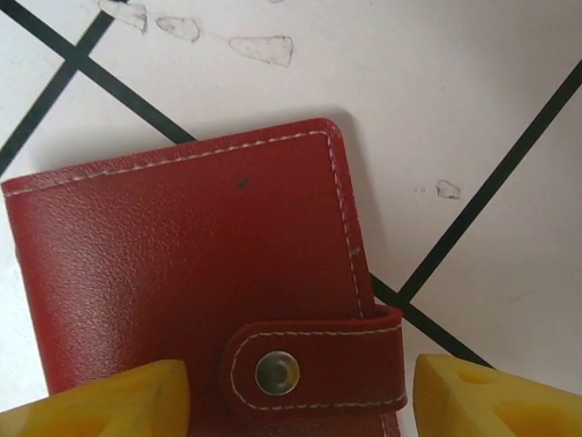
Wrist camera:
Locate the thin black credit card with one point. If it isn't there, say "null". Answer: null
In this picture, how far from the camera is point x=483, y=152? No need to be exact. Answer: Close to 11cm.
